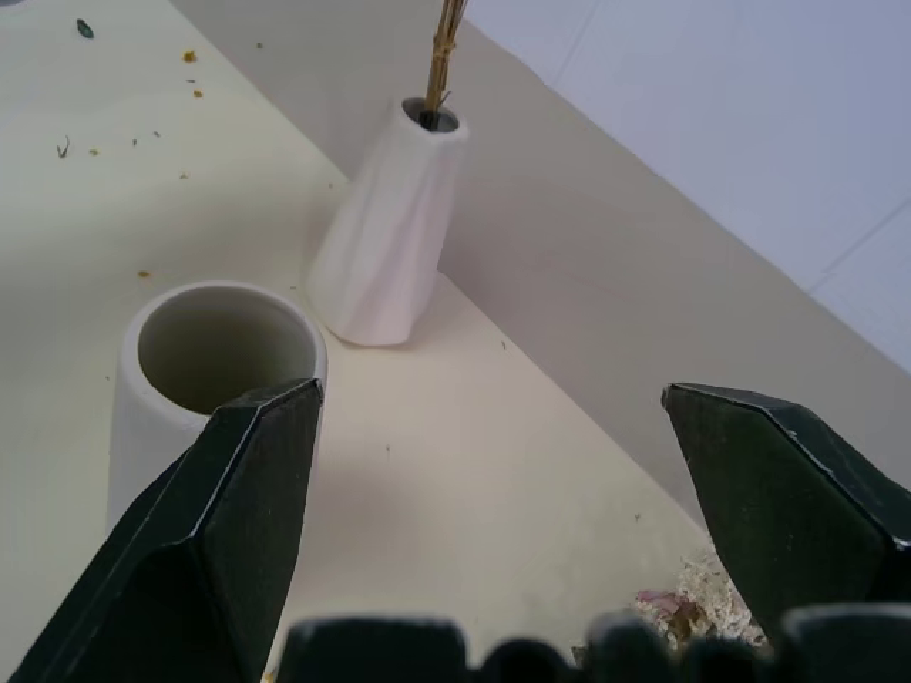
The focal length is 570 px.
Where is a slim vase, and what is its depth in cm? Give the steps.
Position in the image: (375, 266)
Endpoints: (345, 339), (447, 109)
Size in the image = √((447 - 345)² + (339 - 109)²) = 252 px
Actual size ≈ 15.0 cm
Distance = focal length × actual size / size in the image = 570 × 15.0 / 252 = 33.9 cm
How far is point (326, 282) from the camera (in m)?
0.347
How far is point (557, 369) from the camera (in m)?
0.435
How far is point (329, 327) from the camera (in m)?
0.361
